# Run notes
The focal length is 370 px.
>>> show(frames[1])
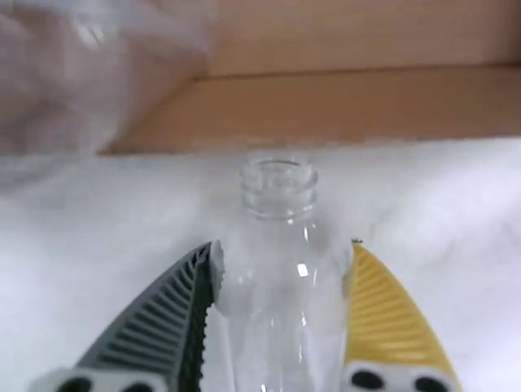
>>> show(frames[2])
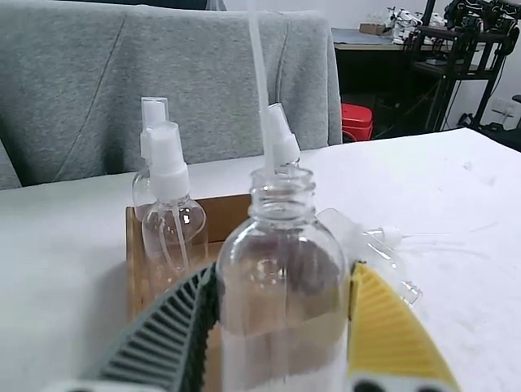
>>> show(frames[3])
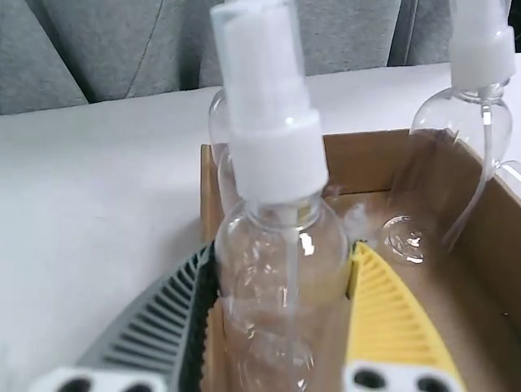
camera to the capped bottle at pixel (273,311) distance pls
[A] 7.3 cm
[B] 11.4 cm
B
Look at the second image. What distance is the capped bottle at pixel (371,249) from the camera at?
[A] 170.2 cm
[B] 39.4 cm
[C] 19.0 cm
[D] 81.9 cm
B
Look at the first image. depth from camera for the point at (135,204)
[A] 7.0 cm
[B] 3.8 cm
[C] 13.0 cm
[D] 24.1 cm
C
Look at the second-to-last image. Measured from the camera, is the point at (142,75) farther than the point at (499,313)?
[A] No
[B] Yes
B
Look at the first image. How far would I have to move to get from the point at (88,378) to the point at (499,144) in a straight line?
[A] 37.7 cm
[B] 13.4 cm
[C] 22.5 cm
B
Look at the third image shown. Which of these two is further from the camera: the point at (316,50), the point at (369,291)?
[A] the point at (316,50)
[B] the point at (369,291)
A
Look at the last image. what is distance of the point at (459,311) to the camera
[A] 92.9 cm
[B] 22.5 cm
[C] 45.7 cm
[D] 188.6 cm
B
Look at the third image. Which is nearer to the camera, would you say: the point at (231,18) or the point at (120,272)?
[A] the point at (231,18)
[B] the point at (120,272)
A
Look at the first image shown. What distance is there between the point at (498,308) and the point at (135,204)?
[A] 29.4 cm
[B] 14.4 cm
B
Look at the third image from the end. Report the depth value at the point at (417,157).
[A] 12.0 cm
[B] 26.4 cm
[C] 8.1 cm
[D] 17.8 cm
A
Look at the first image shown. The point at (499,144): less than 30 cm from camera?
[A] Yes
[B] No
A
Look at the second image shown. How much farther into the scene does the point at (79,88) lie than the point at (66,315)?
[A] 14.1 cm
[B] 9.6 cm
A
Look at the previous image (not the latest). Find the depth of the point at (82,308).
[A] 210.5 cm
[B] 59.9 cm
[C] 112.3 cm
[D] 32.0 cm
D
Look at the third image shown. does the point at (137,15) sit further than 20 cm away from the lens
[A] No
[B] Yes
B
